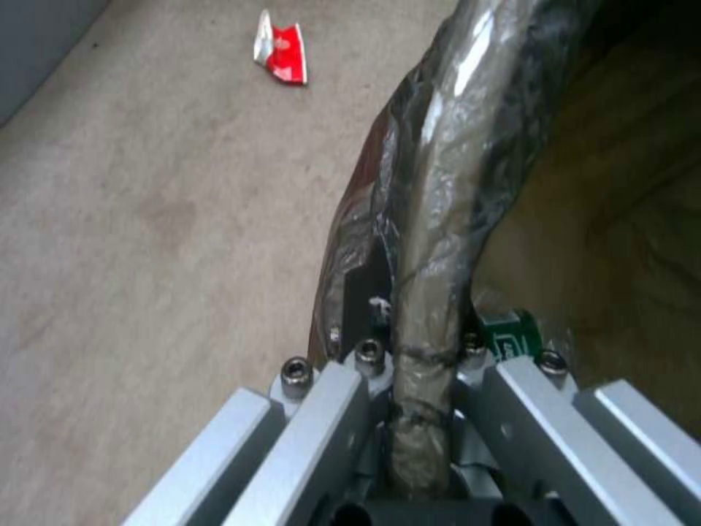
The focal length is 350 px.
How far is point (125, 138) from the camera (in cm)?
57.9
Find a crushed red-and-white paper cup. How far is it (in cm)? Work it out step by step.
Pixel: (278, 48)
Edges: (255, 41), (304, 52)
Size in the image = √((304 - 255)² + (52 - 41)²) = 50 px
Physical size ≈ 9.9 cm
Distance from the camera = focal length × physical size / size in the image = 350 × 9.9 / 50 = 69.3 cm
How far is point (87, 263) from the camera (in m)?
0.464
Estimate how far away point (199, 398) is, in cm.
39.8
